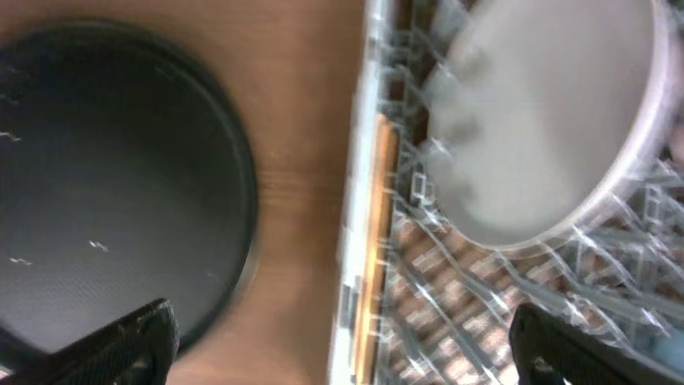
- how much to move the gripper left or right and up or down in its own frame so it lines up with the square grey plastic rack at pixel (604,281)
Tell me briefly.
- Move the gripper 24.7cm to the right and 13.8cm down.
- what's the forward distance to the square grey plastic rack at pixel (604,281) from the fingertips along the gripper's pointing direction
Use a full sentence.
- The approach depth from the fingertips to the square grey plastic rack at pixel (604,281) is about 18.7cm.
